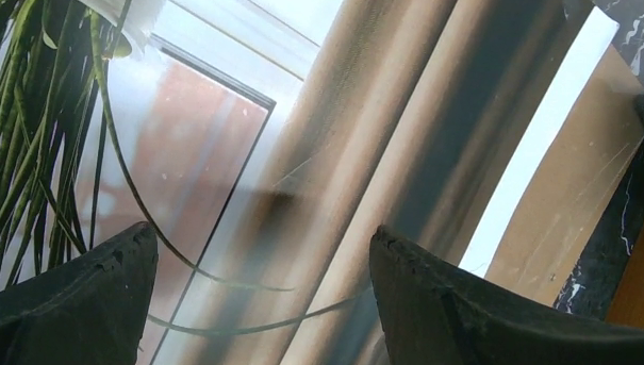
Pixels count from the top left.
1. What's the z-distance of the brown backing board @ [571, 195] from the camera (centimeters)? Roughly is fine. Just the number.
25
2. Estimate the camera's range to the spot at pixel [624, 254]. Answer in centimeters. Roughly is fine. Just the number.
29
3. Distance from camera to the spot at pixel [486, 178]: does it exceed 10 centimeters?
Yes.
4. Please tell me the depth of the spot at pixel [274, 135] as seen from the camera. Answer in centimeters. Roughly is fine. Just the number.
16
